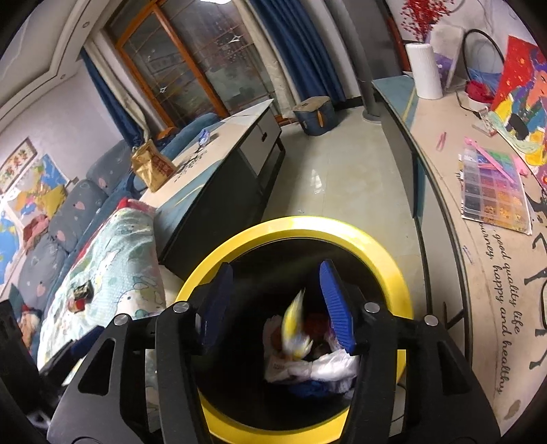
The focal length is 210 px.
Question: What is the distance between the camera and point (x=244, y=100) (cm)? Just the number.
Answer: 211.6

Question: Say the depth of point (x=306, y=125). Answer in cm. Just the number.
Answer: 150.9

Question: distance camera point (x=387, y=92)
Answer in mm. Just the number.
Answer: 619

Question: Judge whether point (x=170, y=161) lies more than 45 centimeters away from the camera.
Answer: yes

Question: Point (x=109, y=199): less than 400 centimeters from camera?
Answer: yes

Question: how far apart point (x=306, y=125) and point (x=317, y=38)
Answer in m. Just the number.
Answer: 0.770

